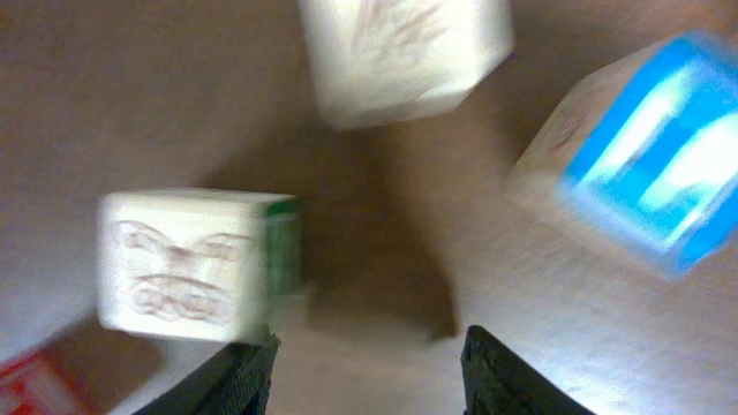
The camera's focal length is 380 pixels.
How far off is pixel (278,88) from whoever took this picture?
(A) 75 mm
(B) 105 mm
(B) 105 mm

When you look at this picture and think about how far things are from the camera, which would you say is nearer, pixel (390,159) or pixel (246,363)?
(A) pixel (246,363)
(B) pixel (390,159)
(A) pixel (246,363)

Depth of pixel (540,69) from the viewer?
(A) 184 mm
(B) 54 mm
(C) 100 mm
(C) 100 mm

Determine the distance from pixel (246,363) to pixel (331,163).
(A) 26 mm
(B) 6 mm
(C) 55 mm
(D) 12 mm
(C) 55 mm

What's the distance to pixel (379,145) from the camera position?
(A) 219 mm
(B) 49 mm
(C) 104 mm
(C) 104 mm

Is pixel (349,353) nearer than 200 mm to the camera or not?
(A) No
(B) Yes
(B) Yes

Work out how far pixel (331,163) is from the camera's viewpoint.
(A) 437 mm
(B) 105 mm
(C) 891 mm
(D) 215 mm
(B) 105 mm

